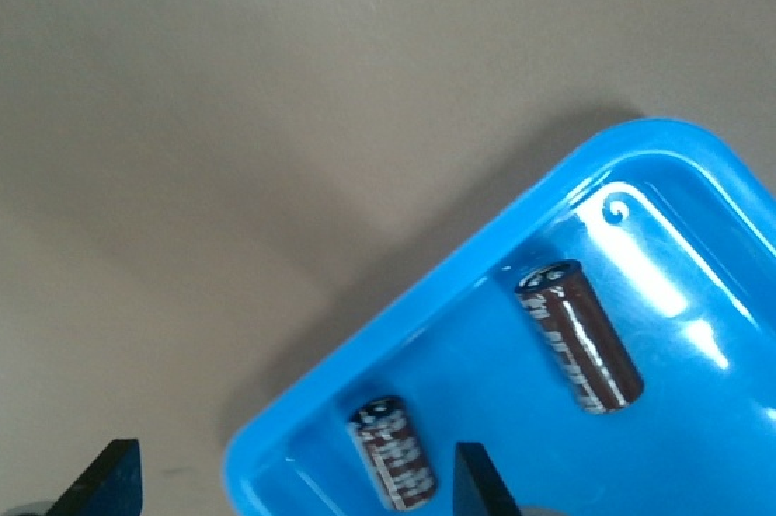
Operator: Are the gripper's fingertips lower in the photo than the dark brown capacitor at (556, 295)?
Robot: yes
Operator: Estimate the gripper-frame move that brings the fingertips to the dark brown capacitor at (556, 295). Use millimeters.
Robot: 101 to the right, then 46 up, then 59 forward
